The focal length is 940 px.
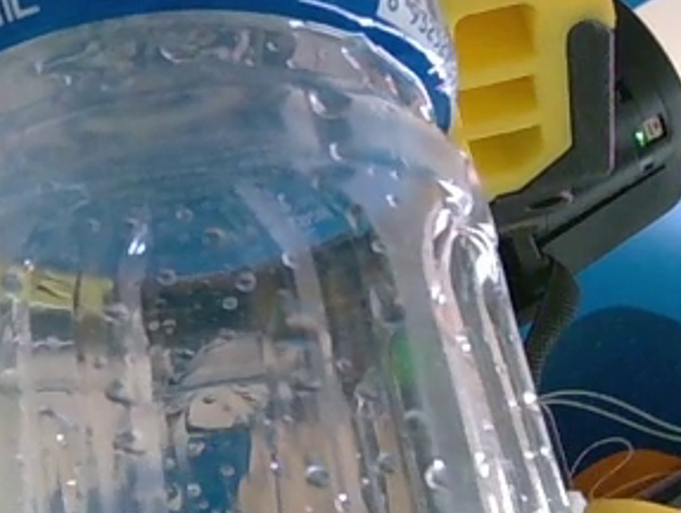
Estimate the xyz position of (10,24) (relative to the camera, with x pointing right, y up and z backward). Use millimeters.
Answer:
(-29, 20, -78)

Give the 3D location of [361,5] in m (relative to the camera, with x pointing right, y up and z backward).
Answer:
(0.002, 0.023, -0.085)

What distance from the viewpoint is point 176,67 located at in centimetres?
7.9

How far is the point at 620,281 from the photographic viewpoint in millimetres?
747

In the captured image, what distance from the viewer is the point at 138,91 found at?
0.078 m

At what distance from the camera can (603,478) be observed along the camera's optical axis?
804 millimetres

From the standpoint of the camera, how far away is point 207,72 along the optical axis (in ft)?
0.260

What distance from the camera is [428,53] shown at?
95 millimetres

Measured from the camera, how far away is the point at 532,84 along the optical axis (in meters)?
0.125

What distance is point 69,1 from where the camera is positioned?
0.077 m

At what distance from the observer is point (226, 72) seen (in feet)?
0.262

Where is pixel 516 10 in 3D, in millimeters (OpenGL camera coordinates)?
(21, 30, -116)
